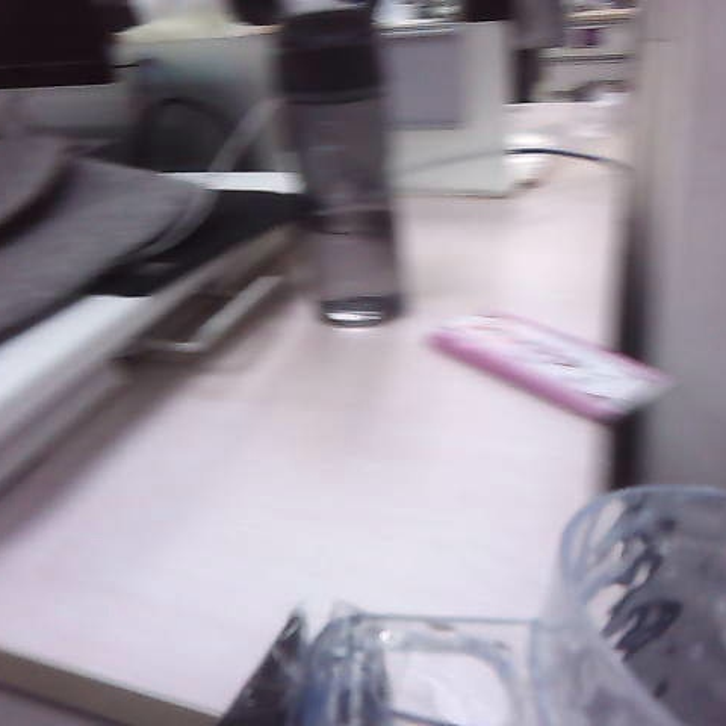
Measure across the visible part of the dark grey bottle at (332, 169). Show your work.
Actual size ≈ 5.1 cm
Edge pixels: (303, 174), (384, 162)
Size in pixels = √((384 − 303)² + (174 − 162)²) = 82 px
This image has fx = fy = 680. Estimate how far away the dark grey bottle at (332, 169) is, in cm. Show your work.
Depth = focal length × actual size ÷ size in pixels = 680 × 5.1 ÷ 82 = 42.3 cm
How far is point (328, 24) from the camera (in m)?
0.381
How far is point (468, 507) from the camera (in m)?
0.319
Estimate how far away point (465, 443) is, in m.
0.365
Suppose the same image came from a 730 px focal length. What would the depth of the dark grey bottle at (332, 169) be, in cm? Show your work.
Depth = focal length × actual size ÷ size in pixels = 730 × 5.1 ÷ 82 = 45.4 cm
